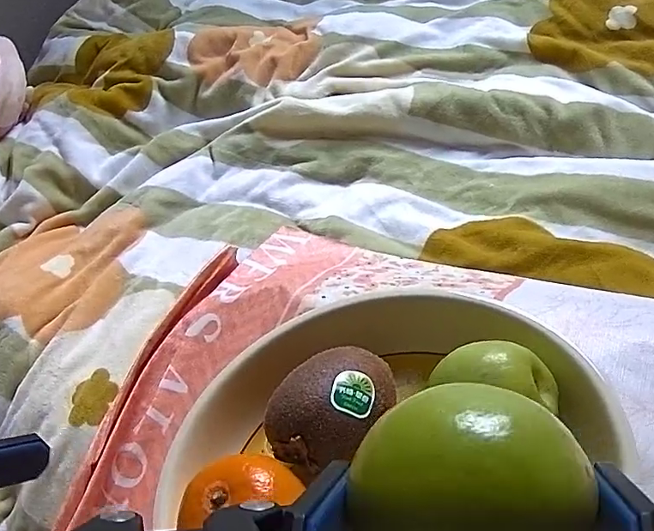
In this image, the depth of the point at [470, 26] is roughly 35in.
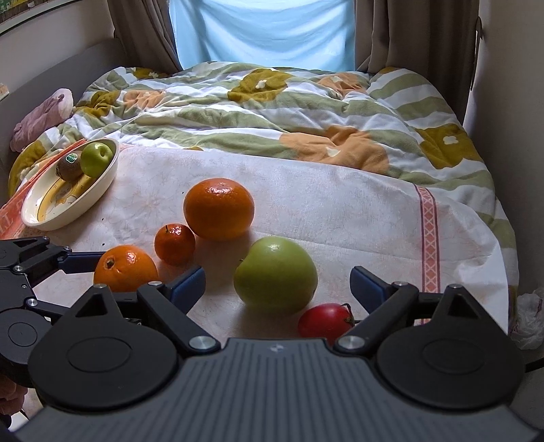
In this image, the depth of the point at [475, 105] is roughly 33in.
